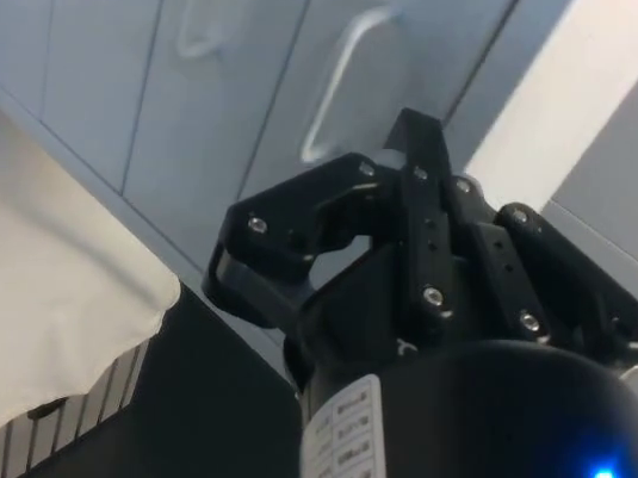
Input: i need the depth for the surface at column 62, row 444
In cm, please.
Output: about 105.0 cm
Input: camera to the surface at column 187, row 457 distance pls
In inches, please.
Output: about 44.0 in
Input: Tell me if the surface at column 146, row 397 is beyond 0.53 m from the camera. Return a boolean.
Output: true
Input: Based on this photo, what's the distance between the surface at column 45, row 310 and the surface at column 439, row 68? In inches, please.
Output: about 24.7 in
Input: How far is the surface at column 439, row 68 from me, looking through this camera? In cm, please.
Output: about 26.4 cm
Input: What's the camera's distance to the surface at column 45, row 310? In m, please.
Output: about 0.776 m
